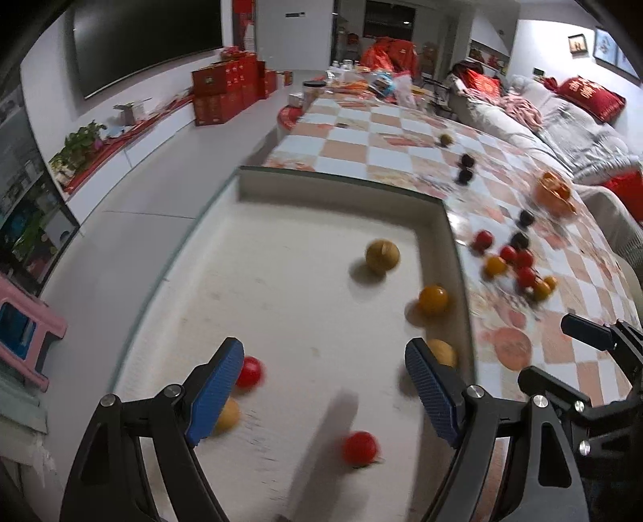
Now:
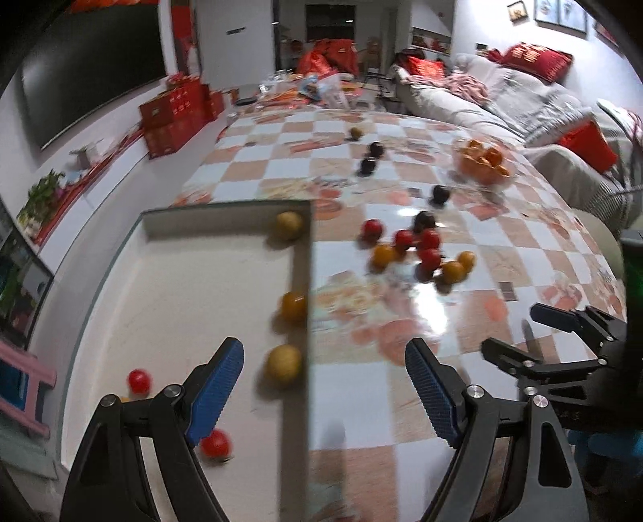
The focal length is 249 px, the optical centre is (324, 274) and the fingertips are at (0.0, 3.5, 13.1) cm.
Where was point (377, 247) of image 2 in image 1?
[488, 257]
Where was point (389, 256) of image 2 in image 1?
[500, 268]
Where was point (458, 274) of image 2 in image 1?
[547, 295]
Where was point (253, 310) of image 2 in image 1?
[386, 298]
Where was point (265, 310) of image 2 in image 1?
[398, 300]
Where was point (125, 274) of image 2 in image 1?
[209, 234]
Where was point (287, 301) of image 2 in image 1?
[430, 294]
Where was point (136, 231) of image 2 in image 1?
[231, 185]
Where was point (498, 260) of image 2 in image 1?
[567, 289]
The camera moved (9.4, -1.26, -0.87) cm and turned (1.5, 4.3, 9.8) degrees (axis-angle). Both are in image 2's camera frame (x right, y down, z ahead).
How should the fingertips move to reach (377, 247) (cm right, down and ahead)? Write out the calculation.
Match in image 1: (488, 257)
Lens distortion: too large to triangulate
Depth by eye ≈ 22.3 cm
Right of the camera ≈ 4.9 cm
Down from the camera ≈ -2.5 cm
Offset = (right, down, depth) - fingertips = (4.9, -2.5, 22.3) - (0.0, 3.5, 13.1) = (4.9, -6.0, 9.2) cm
Between the fingers? no
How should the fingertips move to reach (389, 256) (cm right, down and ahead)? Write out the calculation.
Match in image 1: (500, 268)
Lens distortion: too large to triangulate
Depth by eye ≈ 21.9 cm
Right of the camera ≈ 5.9 cm
Down from the camera ≈ -1.6 cm
Offset = (right, down, depth) - fingertips = (5.9, -1.6, 21.9) - (0.0, 3.5, 13.1) = (5.9, -5.1, 8.8) cm
Between the fingers? no
